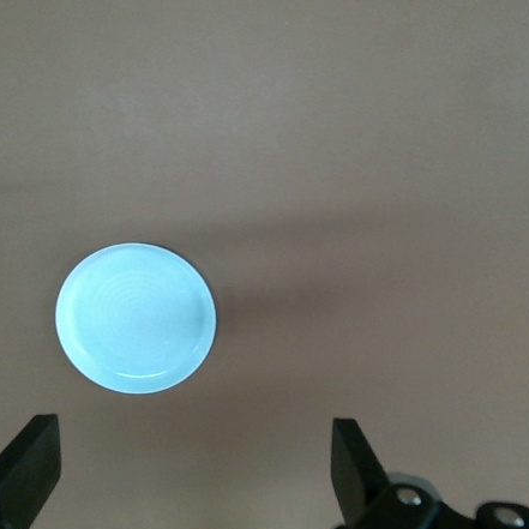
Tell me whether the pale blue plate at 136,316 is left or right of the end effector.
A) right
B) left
B) left
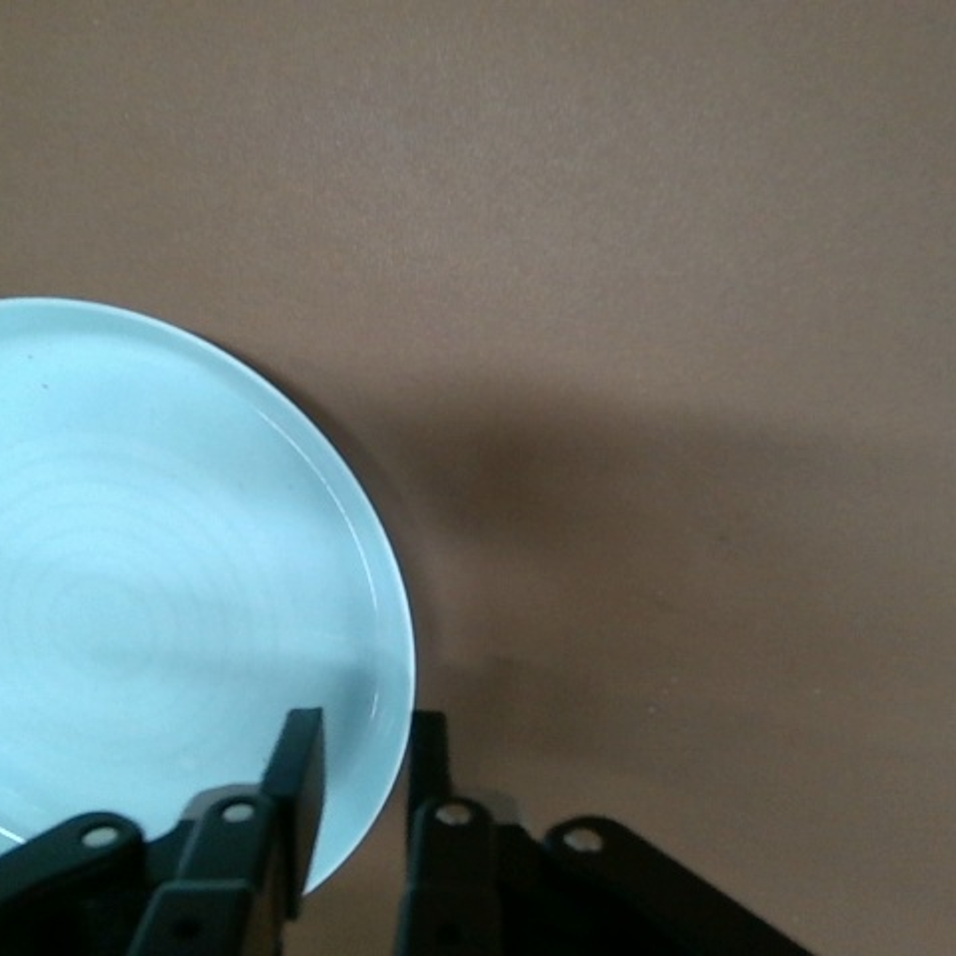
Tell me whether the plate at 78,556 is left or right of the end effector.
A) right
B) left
B) left
